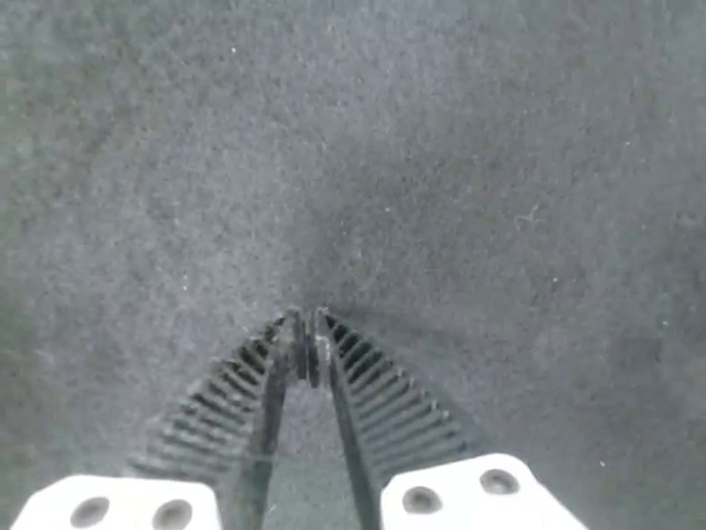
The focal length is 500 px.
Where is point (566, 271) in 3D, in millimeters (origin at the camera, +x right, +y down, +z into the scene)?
(56, 4, 129)

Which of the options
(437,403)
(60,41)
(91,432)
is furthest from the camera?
(91,432)

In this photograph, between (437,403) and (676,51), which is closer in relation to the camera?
(437,403)

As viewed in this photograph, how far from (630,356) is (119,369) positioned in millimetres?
136

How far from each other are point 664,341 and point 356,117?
0.101 meters

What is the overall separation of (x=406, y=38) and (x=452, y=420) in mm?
84

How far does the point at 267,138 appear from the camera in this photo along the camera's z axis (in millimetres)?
121

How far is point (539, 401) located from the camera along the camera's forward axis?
5.40 inches

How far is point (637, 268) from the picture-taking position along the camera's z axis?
130 millimetres

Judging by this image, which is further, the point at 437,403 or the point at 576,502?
the point at 576,502

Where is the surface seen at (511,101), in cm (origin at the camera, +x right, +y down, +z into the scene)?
(3.9, -3.7, 12.0)

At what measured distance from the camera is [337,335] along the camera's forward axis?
0.117 meters

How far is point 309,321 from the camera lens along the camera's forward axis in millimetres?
130

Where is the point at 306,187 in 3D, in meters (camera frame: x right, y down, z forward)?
(-0.010, -0.017, 0.123)

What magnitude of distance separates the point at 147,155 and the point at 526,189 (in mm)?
93

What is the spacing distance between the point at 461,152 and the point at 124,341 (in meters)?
0.099

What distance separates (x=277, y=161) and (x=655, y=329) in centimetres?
10.8

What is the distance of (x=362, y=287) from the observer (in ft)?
0.423

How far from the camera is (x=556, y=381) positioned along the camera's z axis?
136 millimetres

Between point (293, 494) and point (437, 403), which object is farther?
point (293, 494)

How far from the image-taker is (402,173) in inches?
4.84

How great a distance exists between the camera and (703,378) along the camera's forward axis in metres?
0.136

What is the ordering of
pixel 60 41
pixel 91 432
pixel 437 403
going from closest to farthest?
1. pixel 437 403
2. pixel 60 41
3. pixel 91 432
